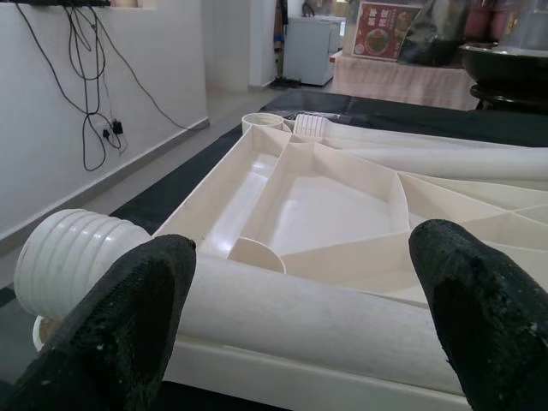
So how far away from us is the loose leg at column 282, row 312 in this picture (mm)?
~145 mm
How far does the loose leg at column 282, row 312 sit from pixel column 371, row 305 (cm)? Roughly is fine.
~4 cm
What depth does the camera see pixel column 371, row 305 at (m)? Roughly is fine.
~0.15 m
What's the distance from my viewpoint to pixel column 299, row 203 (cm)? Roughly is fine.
~31 cm
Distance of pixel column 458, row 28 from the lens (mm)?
~1177 mm
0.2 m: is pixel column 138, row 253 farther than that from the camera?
no
